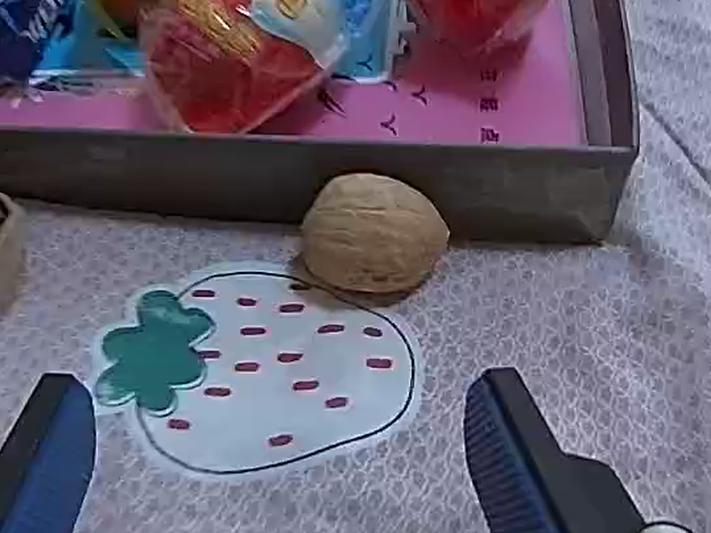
How broad is the walnut?
A: 15 mm
B: 34 mm
C: 74 mm
B
If I drew a straight line from the shallow grey box near (293, 181) to the walnut near (375, 238), how long would it be?
A: 77 mm
B: 48 mm
C: 30 mm
C
